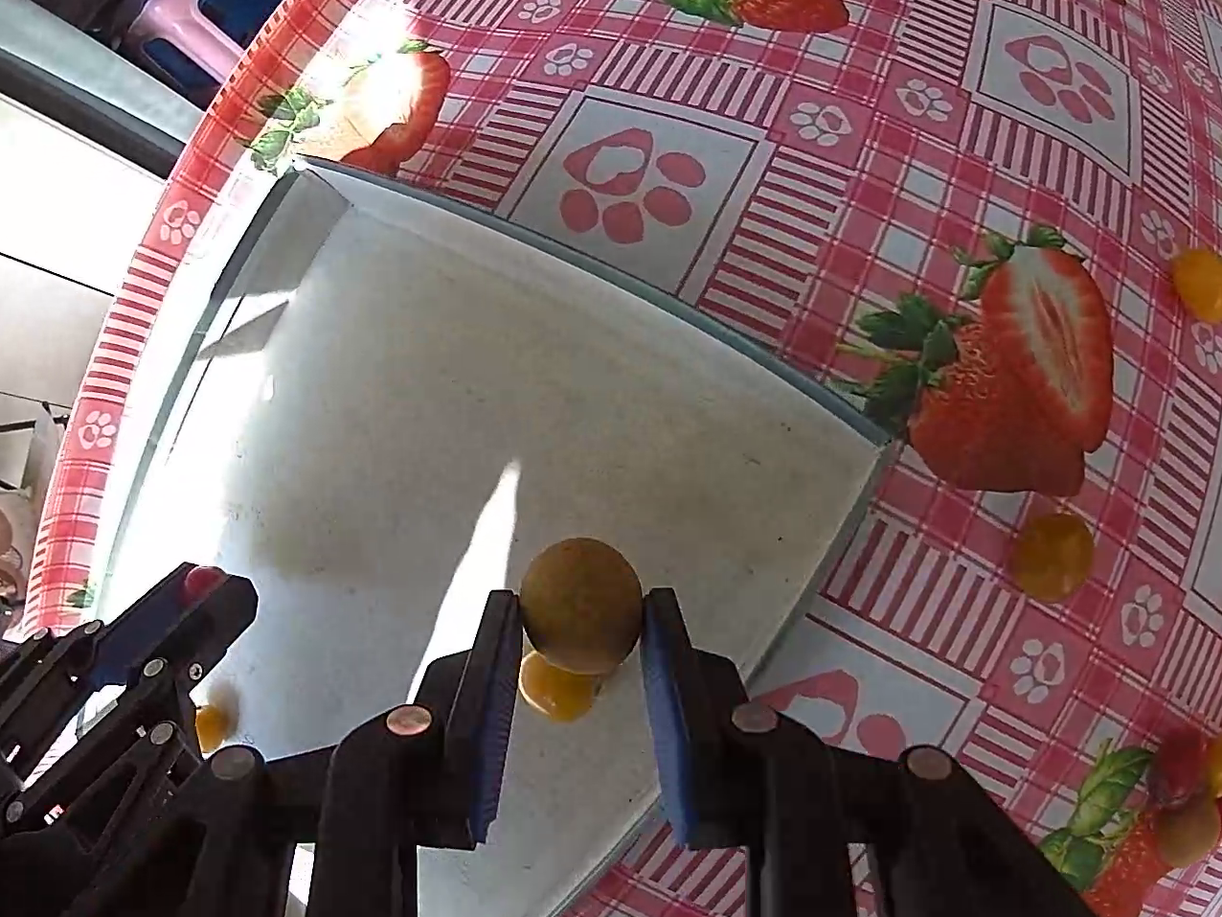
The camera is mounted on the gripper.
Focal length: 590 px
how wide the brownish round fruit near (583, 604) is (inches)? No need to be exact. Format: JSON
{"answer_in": 1}

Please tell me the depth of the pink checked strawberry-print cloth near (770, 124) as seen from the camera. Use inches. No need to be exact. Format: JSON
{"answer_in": 6}

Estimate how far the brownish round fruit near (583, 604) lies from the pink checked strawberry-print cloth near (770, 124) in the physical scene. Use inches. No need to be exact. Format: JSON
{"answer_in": 6}

